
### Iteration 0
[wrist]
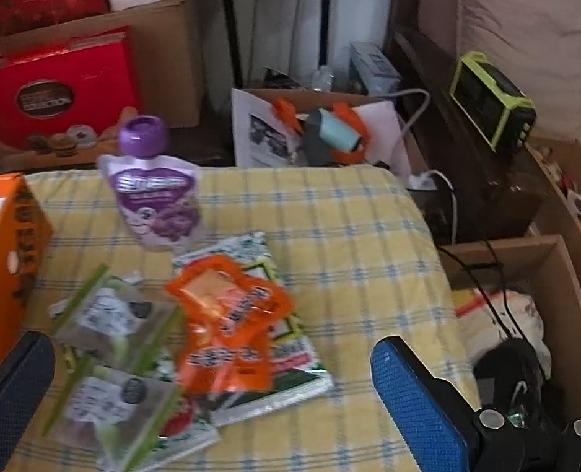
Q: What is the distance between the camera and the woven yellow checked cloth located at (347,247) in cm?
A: approximately 32.0 centimetres
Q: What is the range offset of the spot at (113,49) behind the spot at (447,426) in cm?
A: approximately 41.5 centimetres

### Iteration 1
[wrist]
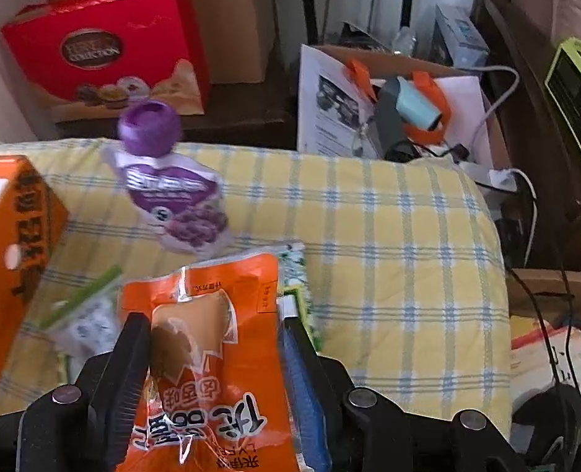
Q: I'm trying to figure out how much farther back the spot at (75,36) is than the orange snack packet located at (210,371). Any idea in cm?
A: approximately 35.9 centimetres
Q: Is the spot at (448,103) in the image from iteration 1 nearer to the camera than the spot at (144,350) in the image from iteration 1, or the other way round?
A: the spot at (144,350) in the image from iteration 1

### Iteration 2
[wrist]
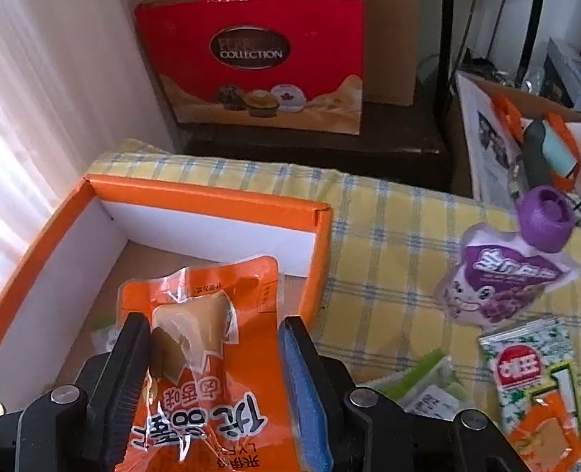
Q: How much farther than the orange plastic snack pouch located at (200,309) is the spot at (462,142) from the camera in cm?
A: approximately 43.1 centimetres
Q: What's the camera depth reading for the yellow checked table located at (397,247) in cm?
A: approximately 27.4 centimetres
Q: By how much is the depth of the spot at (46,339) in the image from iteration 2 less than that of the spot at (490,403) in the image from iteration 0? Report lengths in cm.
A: 18.0 centimetres
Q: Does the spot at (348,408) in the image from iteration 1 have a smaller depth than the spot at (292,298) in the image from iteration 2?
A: yes

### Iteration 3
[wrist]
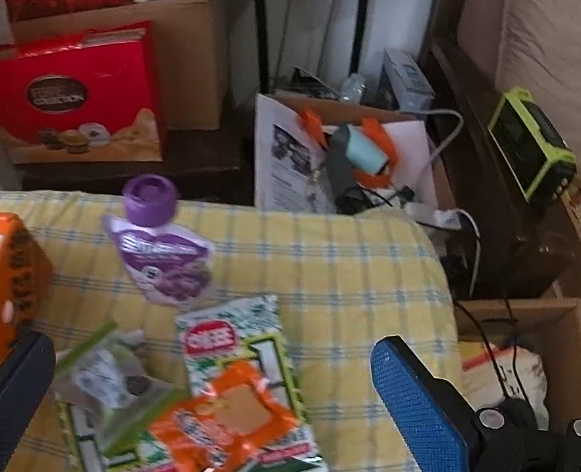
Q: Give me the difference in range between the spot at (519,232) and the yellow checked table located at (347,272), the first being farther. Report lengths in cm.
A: approximately 9.5 centimetres
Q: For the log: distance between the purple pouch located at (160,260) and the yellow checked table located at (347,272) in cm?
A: approximately 15.5 centimetres
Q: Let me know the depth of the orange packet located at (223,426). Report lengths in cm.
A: approximately 20.6 centimetres
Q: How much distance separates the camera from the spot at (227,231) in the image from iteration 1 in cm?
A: approximately 24.5 centimetres
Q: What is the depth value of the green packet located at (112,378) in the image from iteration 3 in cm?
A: approximately 20.0 centimetres
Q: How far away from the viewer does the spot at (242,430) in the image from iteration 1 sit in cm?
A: approximately 9.5 centimetres
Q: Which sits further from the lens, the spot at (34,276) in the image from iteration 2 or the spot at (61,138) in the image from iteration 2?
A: the spot at (61,138) in the image from iteration 2
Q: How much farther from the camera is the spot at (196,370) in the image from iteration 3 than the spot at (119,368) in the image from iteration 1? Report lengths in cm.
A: 15.7 centimetres
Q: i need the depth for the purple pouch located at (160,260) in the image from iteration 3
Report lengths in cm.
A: approximately 24.3 centimetres
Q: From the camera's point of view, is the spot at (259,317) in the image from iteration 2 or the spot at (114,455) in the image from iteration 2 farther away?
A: the spot at (259,317) in the image from iteration 2
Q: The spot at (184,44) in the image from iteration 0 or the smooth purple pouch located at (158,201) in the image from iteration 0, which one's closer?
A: the smooth purple pouch located at (158,201) in the image from iteration 0
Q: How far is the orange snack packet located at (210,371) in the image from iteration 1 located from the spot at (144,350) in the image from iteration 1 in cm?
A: approximately 2.0 centimetres
